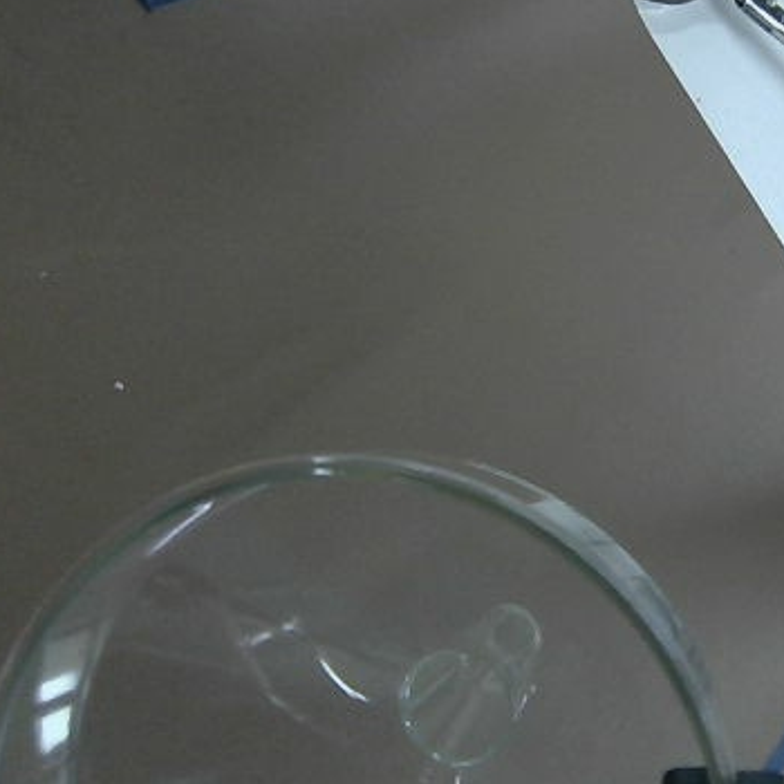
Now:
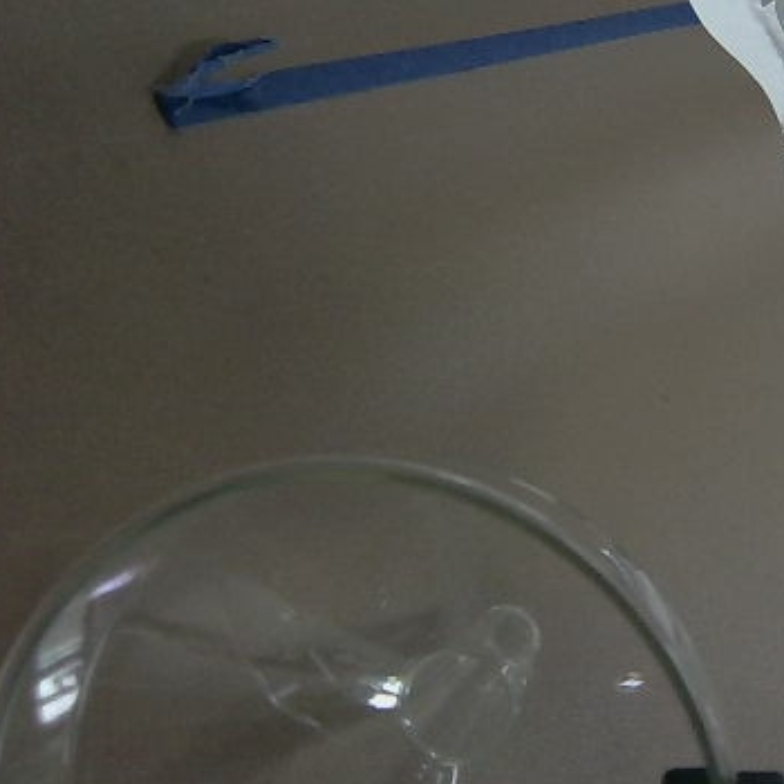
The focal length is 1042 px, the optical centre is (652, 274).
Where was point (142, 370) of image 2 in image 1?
[149, 162]
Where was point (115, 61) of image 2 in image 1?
out of view
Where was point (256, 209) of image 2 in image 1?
[208, 57]
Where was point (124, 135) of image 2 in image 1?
[115, 19]
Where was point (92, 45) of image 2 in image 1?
out of view
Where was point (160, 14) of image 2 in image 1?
out of view
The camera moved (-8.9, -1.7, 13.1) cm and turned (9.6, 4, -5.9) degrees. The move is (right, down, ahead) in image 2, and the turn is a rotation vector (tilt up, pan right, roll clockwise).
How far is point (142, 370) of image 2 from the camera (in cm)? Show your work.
Match in image 1: (149, 162)
Lens distortion: small
Without the rotation = (149, 162) rotated by (-9.6, -4, 5.9) degrees = (66, 280)
Parallax in y = 280 - 370 = -90 px
Pixels from centre = 280 - 274 = 6 px
Depth = (focal length * move down - pixels from centre * move ahead) / parallax = (1042 * (-1.7) - 6 * 13.1) / (-90) = (-1771.4 - 78.6) / (-90) = -1850 / (-90) = 20.6 cm
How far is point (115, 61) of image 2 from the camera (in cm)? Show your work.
Match in image 1: out of view, so can't triangulate
Depth by eye ≈ 23.3 cm
